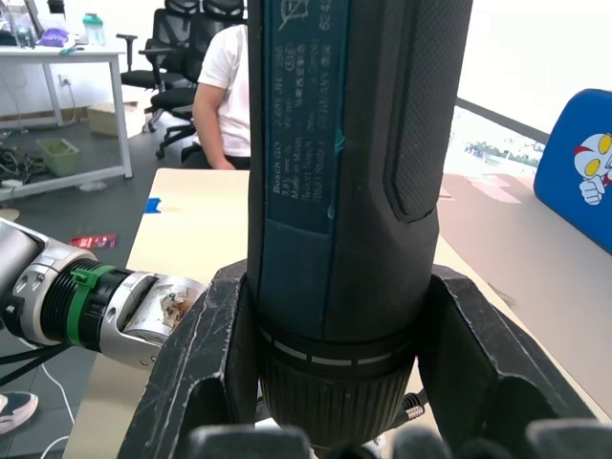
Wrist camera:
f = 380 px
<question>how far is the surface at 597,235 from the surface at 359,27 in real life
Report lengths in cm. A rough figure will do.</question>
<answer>63</answer>
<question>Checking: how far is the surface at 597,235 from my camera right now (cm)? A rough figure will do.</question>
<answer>53</answer>
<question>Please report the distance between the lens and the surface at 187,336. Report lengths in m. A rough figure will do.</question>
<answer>0.06</answer>
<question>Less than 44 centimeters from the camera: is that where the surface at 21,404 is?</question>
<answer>No.</answer>
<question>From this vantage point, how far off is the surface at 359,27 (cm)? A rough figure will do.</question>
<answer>5</answer>
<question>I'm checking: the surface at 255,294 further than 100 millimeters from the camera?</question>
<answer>No.</answer>
